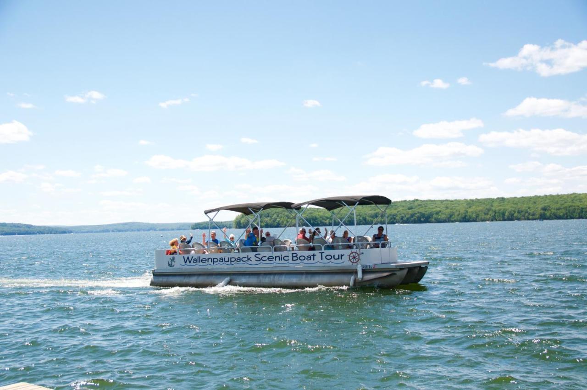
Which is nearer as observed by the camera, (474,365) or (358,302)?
(474,365)

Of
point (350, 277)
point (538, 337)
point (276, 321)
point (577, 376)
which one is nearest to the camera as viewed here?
point (577, 376)

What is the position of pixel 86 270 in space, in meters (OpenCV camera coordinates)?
(-15.82, 5.80, 37.06)

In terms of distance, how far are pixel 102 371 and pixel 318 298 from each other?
31.2ft

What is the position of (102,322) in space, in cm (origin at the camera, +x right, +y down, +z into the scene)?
(-689, 458, 1745)

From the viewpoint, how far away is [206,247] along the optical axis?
24.6 metres

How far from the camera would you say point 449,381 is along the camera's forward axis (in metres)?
10.6

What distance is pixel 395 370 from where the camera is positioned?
1149 cm

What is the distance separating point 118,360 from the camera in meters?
13.0

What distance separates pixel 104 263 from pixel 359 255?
31848mm

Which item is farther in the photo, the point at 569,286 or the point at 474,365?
the point at 569,286

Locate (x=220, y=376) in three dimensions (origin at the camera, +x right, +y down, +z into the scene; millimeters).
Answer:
(-1738, 4300, 11531)

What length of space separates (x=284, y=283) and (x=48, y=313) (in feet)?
31.8

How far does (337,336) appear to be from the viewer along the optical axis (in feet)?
47.4

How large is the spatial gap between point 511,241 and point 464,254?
746 inches

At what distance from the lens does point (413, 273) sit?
68.5ft

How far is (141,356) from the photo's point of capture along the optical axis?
521 inches

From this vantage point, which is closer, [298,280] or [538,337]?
[538,337]

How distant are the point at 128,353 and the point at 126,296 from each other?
9729mm

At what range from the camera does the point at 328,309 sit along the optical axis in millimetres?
17703

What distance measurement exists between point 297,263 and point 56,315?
10.1 meters

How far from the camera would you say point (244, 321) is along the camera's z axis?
16688 millimetres

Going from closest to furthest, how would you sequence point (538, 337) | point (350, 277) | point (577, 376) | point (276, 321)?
point (577, 376), point (538, 337), point (276, 321), point (350, 277)
